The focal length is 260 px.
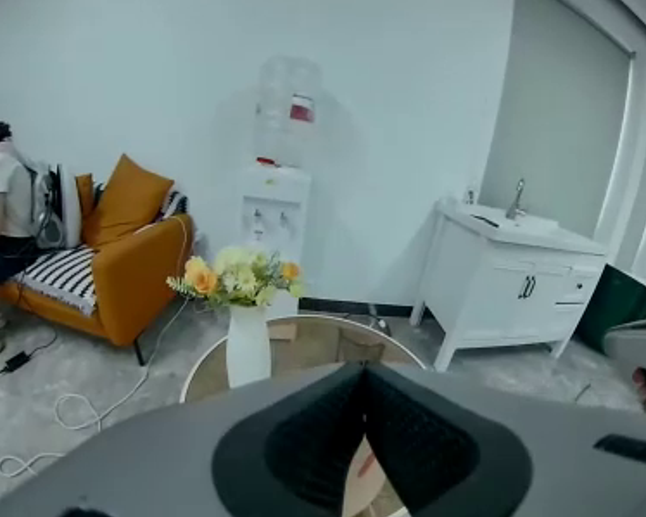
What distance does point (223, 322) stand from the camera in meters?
1.445

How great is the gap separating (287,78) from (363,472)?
1.245 metres

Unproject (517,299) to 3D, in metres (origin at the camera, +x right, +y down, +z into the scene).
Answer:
(0.947, 0.227, 1.079)

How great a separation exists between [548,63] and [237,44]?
1940 millimetres

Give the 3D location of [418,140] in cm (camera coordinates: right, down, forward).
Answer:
(50.0, -62.3, 123.4)

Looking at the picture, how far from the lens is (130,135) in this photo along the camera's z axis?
1229mm

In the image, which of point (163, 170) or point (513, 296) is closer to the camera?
point (513, 296)

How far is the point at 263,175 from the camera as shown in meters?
1.037

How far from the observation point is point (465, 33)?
98.0 cm

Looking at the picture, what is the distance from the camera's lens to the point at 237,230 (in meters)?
1.127

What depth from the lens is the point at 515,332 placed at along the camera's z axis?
117.0cm

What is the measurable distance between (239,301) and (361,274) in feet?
3.816

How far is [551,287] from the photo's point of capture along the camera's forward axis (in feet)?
3.470

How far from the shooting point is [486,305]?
3.559 feet

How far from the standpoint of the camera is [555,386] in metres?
1.071

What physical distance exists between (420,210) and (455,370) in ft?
2.981

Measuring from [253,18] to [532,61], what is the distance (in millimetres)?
1710

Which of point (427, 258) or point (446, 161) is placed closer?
point (446, 161)

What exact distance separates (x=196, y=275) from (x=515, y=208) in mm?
1672

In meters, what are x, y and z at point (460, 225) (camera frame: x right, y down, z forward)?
(0.676, -0.156, 1.171)

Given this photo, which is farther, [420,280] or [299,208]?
[420,280]
